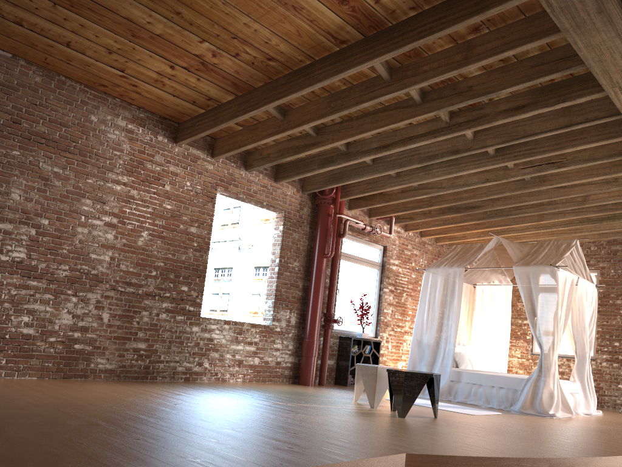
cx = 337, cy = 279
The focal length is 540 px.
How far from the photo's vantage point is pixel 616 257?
34.1 feet

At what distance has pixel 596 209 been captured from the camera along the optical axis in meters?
9.03

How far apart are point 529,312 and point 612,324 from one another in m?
3.50

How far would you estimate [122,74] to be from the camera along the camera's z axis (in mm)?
5922

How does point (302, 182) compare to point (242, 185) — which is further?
point (302, 182)

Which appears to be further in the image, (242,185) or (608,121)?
(242,185)

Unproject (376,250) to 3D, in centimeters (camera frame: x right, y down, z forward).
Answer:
(74, -57, 1037)

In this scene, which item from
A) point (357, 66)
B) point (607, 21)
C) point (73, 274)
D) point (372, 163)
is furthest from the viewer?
point (372, 163)

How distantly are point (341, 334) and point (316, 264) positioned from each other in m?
1.49

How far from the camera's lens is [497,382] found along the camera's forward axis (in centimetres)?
796

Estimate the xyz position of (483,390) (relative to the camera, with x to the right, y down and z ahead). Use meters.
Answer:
(2.18, 1.65, 8.01)

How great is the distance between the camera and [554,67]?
4926 millimetres

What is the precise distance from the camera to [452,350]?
8.42 meters

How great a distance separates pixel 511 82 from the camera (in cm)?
520

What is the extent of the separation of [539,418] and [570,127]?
3.67 metres

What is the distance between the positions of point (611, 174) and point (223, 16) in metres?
5.43

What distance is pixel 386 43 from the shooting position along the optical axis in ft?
15.7

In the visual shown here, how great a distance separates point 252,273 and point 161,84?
19951mm

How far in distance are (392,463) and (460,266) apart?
556cm

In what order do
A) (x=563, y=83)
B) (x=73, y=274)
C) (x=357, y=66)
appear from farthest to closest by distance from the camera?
(x=73, y=274)
(x=563, y=83)
(x=357, y=66)

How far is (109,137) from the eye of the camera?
643cm

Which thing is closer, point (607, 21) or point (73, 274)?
point (607, 21)

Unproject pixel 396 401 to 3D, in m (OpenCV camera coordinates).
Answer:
(0.63, 1.30, 5.74)
